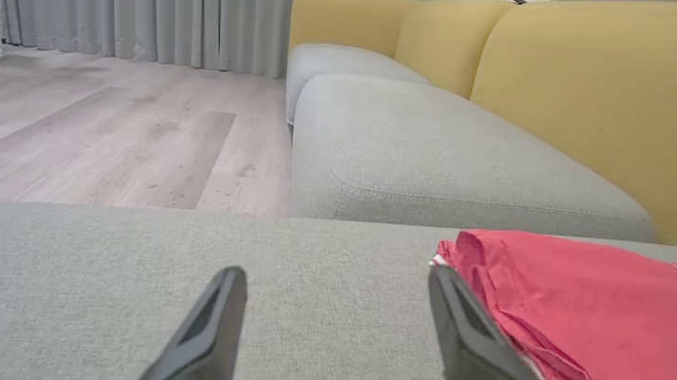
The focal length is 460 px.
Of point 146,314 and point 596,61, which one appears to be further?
point 596,61

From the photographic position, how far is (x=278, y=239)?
0.37 m

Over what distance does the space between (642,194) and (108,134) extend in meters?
1.72

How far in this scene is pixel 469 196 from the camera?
26.18 inches

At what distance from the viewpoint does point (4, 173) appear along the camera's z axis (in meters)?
1.29

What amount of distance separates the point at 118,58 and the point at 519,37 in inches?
116.67

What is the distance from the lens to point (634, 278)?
278 millimetres

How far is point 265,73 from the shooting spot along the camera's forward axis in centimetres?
360.9

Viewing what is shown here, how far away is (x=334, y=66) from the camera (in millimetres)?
1841

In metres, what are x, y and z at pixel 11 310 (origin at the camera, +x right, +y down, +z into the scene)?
(-0.184, 0.067, 0.245)

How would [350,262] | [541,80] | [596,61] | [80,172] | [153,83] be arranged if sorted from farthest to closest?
[153,83] → [80,172] → [541,80] → [596,61] → [350,262]

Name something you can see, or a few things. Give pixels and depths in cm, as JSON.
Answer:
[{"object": "floor", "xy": [62, 129], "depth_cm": 171.8}, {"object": "backrest", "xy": [672, 101], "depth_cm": 79.4}]

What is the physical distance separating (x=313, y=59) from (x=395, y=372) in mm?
1893

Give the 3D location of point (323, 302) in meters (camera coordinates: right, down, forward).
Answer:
(-0.010, 0.072, 0.285)

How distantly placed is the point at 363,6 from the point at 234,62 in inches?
48.83

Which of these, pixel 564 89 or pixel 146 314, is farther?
pixel 564 89

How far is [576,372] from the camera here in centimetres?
20.5

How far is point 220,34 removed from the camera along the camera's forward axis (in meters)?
3.48
